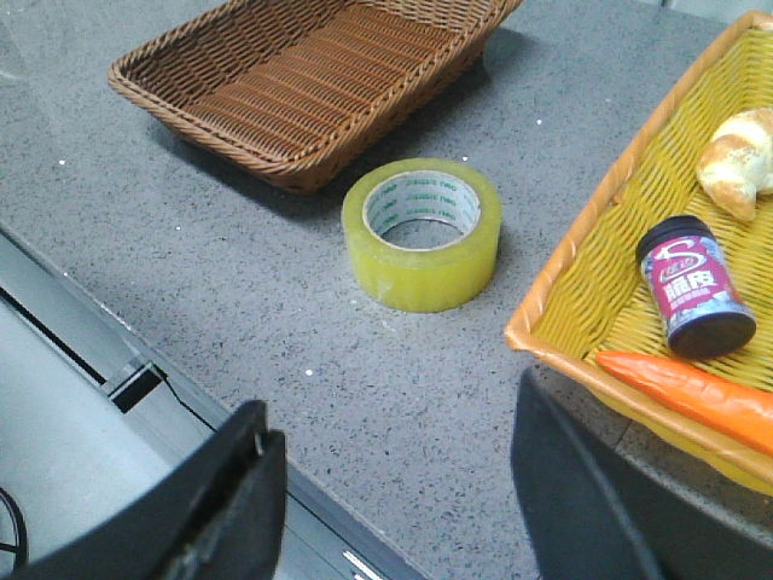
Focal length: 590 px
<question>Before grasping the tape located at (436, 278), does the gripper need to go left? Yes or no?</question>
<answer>No</answer>
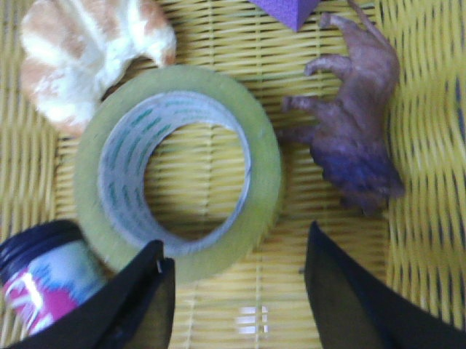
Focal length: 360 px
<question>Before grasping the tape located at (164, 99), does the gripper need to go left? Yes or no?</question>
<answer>Yes</answer>
